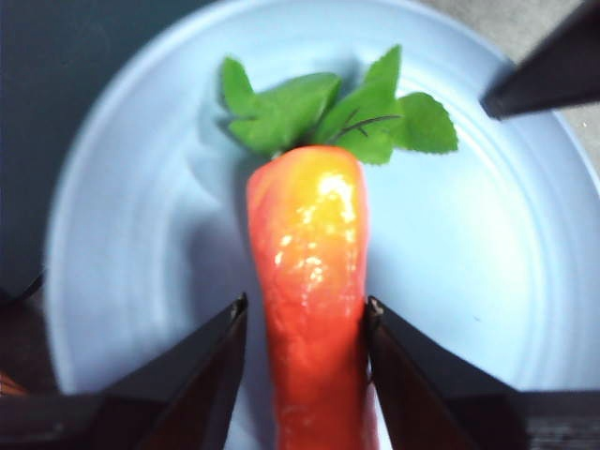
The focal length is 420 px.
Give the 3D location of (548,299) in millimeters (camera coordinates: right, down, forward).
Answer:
(108, 33, 191)

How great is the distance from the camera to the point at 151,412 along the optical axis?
69 millimetres

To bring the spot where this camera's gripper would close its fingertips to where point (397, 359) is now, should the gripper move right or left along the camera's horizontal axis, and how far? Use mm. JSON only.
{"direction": "right", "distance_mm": 20}

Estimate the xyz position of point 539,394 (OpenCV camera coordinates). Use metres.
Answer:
(0.031, 0.022, 0.057)

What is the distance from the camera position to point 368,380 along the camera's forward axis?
12.5 centimetres

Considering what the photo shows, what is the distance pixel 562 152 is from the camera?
193 millimetres

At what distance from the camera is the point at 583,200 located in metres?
0.191

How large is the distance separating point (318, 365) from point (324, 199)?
0.046 meters

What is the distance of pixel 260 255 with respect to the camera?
123 mm

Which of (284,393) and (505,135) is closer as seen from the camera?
(284,393)

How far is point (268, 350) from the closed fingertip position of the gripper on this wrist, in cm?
1.4

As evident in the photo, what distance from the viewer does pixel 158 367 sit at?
8.9 centimetres

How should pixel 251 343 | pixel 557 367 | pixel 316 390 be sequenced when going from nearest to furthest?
pixel 316 390 → pixel 251 343 → pixel 557 367

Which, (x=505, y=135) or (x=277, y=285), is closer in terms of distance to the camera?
(x=277, y=285)

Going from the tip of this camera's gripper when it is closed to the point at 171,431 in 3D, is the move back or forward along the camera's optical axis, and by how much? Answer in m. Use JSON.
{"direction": "back", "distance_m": 0.047}

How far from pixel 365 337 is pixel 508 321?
0.098m

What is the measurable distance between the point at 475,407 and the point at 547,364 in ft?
0.473

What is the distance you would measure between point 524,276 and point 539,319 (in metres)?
0.020

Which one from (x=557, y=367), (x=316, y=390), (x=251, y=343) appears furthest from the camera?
(x=557, y=367)

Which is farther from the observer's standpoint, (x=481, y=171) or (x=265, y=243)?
(x=481, y=171)

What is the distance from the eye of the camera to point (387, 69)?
169mm

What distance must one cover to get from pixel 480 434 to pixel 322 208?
0.227 ft

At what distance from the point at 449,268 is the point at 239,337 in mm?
112

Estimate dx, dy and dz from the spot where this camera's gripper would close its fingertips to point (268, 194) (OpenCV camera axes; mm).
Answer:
(-12, -39, 1)

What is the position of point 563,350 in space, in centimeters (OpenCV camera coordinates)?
(11.1, 5.4, 18.5)

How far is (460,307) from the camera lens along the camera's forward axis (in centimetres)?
18.9

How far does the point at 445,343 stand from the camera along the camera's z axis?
0.184m
